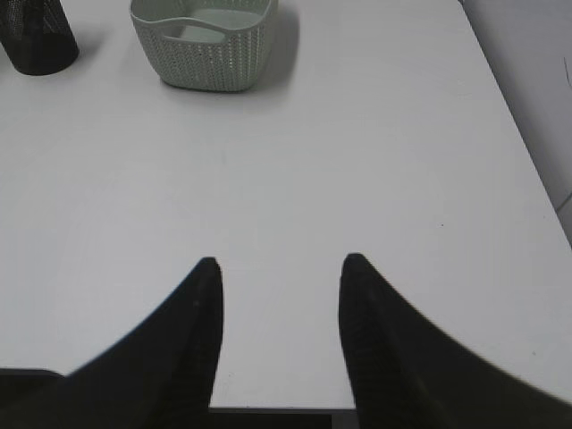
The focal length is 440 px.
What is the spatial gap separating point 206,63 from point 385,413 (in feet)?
1.457

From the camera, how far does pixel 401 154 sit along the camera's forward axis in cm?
46.0

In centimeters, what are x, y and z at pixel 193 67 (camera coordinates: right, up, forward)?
(-10.3, 14.2, 47.8)

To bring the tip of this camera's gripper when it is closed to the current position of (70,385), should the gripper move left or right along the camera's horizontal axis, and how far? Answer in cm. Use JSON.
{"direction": "left", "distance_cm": 3.0}

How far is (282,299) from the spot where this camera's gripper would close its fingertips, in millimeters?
243

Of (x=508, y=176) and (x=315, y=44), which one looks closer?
(x=508, y=176)

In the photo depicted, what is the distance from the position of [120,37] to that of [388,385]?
0.595m

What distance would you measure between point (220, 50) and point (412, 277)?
0.293m

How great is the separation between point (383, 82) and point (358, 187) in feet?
0.554

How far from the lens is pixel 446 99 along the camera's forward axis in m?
0.514

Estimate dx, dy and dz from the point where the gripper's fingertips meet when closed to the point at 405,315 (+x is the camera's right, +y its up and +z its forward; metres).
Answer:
(0.024, 0.002, -0.034)

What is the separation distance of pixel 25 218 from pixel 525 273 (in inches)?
17.46

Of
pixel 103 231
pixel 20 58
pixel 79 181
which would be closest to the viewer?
pixel 103 231

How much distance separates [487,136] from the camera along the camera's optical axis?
1.572 feet

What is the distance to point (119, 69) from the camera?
0.531m

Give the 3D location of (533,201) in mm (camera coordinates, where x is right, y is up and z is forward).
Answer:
(236, -3, 426)

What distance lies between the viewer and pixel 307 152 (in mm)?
458

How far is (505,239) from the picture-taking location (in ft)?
1.311

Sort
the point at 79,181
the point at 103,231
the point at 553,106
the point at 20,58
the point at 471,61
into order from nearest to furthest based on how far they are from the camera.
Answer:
the point at 103,231 → the point at 79,181 → the point at 553,106 → the point at 20,58 → the point at 471,61

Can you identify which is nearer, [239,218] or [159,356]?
[159,356]

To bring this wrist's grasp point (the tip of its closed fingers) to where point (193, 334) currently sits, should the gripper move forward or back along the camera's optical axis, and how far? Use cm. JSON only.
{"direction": "back", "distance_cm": 3.7}

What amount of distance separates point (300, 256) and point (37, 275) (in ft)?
0.717

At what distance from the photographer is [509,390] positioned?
0.209 feet

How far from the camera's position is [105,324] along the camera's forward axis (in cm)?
34.1

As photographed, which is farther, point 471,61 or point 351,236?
point 471,61

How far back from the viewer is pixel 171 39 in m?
0.450

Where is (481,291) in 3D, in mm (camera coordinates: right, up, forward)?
(161, -78, 367)
